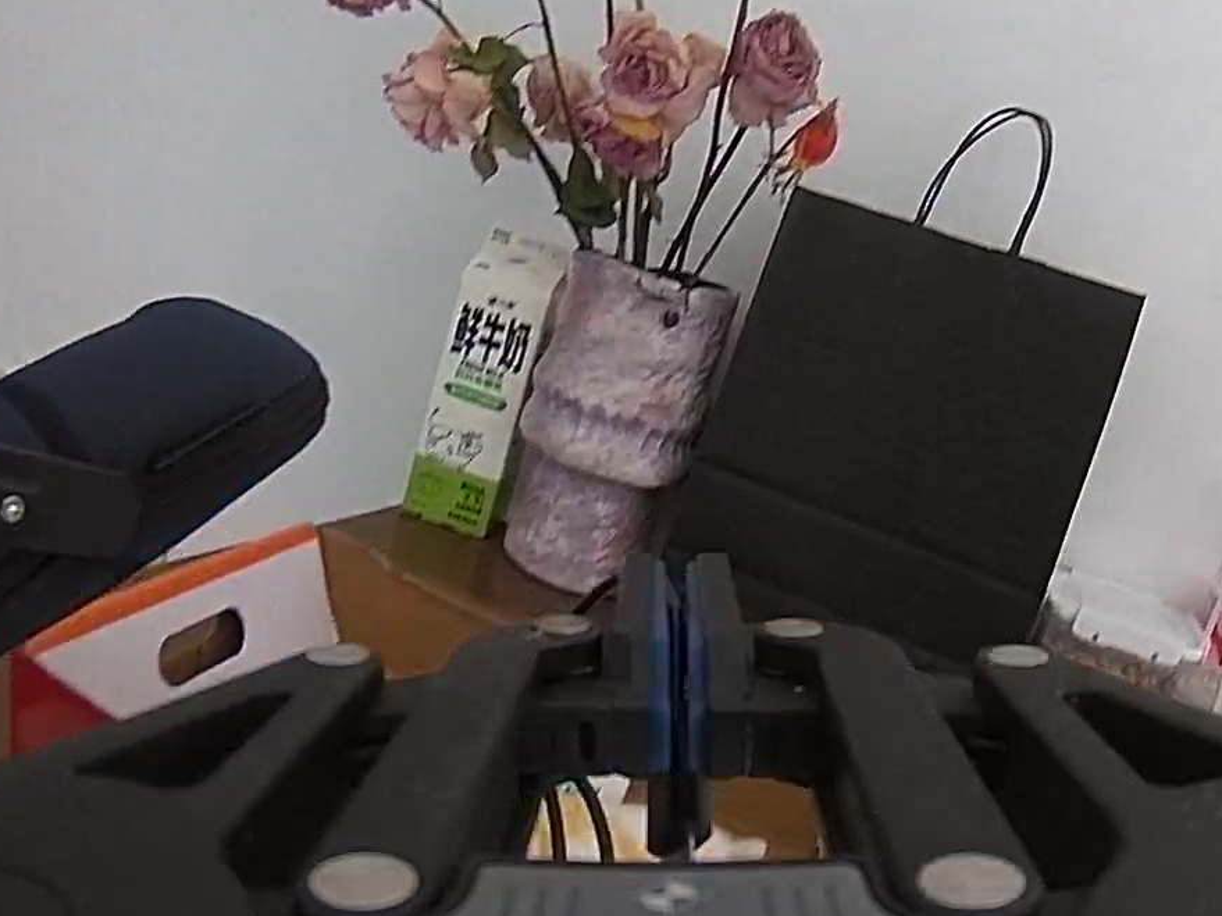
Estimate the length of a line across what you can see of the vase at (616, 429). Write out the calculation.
Actual size ≈ 12.4 cm
Opposite edges: (528, 401), (689, 452)
Size in the image = sqrt((689 - 528)^2 + (452 - 401)^2) = 169 px
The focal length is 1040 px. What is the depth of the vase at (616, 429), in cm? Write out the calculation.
Depth = focal length * actual size / size in the image = 1040 * 12.4 / 169 = 76.3 cm
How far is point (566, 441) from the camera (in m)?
0.74
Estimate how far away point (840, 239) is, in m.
0.69
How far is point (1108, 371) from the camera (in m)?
0.61
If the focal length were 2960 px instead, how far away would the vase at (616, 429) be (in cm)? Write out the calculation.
Depth = focal length * actual size / size in the image = 2960 * 12.4 / 169 = 217.2 cm
